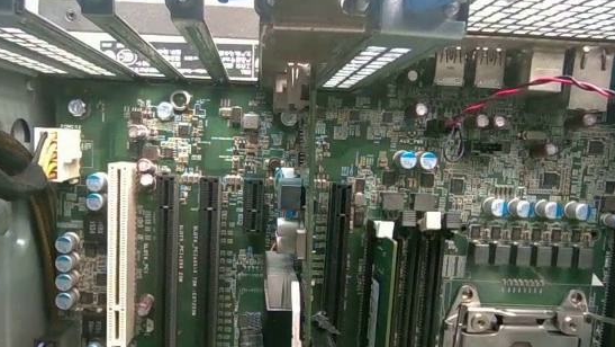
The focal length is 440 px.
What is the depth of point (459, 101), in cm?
20.5
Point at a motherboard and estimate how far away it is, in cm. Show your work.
Position in the image: (433, 246)
Endpoints: (59, 270), (611, 242)
Apparent size = sqrt((611 - 59)^2 + (270 - 242)^2) = 553 px
Real size: about 27.0 cm
Depth = focal length * real size / apparent size = 440 * 27.0 / 553 = 21.5 cm
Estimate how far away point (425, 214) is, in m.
0.198
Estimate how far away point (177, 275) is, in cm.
21.5
